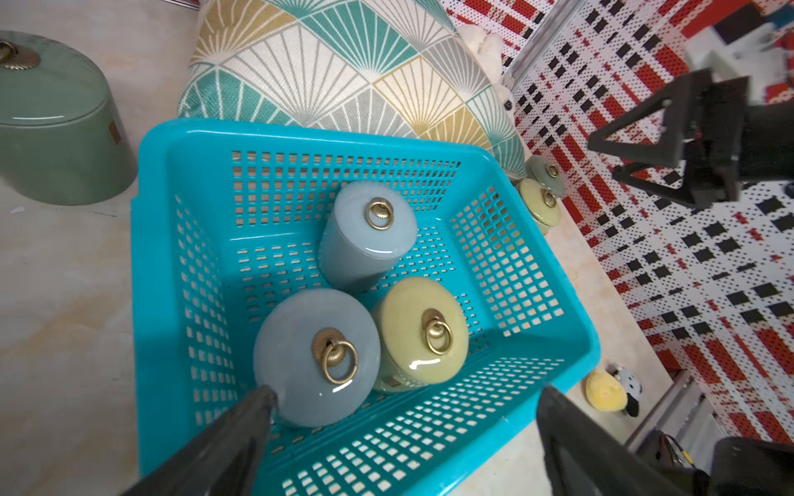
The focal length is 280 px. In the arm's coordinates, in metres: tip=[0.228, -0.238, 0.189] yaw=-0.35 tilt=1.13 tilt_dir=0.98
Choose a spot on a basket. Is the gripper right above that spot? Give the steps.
Basket: pixel (241, 184)
Spot straight below the gripper: (330, 421)
Offset right in the picture ~ -0.094 m
Offset up in the picture ~ 0.161 m
Picture right, in the arm's axes = (cos(yaw), sin(yaw)) = (cos(-0.35), sin(-0.35)) = (0.939, -0.343)
Picture up, in the arm's axes = (-sin(yaw), cos(yaw)) = (0.343, 0.939)
Move = offset right * picture right + offset up * picture up = -0.094 * (0.939, -0.343) + 0.161 * (0.343, 0.939) = (-0.033, 0.183) m
New position = tip + move = (0.228, -0.238) + (-0.033, 0.183) = (0.195, -0.055) m
Distance to move = sqrt((-0.033)**2 + 0.183**2) = 0.186 m
Lined up (within 0.02 m)? 0.186 >= 0.02, so no
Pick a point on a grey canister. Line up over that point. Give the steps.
Grey canister: pixel (318, 342)
Spot straight below the gripper: (330, 421)
Offset right in the picture ~ -0.015 m
Offset up in the picture ~ 0.039 m
Picture right, in the arm's axes = (cos(yaw), sin(yaw)) = (cos(-0.35), sin(-0.35)) = (0.939, -0.343)
Picture up, in the arm's axes = (-sin(yaw), cos(yaw)) = (0.343, 0.939)
Move = offset right * picture right + offset up * picture up = -0.015 * (0.939, -0.343) + 0.039 * (0.343, 0.939) = (-0.001, 0.042) m
New position = tip + move = (0.228, -0.238) + (-0.001, 0.042) = (0.227, -0.196) m
Distance to move = sqrt((-0.001)**2 + 0.042**2) = 0.042 m
Lined up before the move (within 0.02 m)? 0.042 >= 0.02, so no
